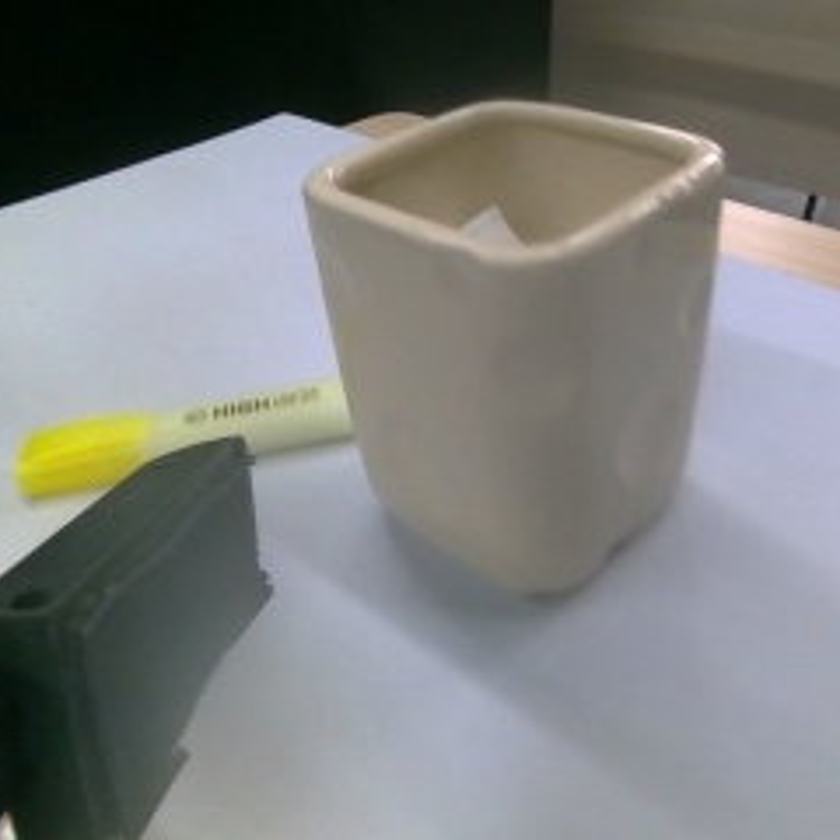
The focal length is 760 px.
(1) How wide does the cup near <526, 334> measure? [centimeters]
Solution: Probably around 9.4 centimeters.
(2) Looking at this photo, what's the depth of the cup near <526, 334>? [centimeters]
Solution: It's about 15.0 centimeters away.
